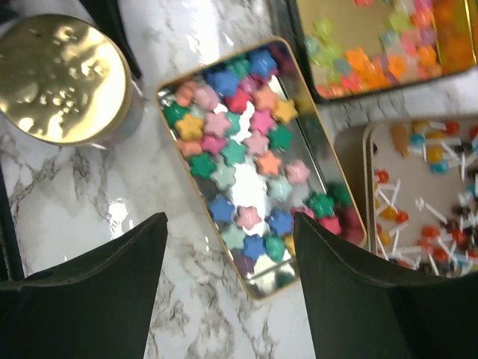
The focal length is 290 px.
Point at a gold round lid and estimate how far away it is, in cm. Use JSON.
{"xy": [60, 78], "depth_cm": 18.6}
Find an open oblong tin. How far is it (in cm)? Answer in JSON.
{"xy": [250, 194], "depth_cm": 28.2}
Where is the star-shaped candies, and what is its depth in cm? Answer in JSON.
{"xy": [225, 146], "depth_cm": 26.3}
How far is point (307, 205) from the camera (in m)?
0.291
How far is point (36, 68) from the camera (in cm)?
18.3
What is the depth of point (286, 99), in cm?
27.4
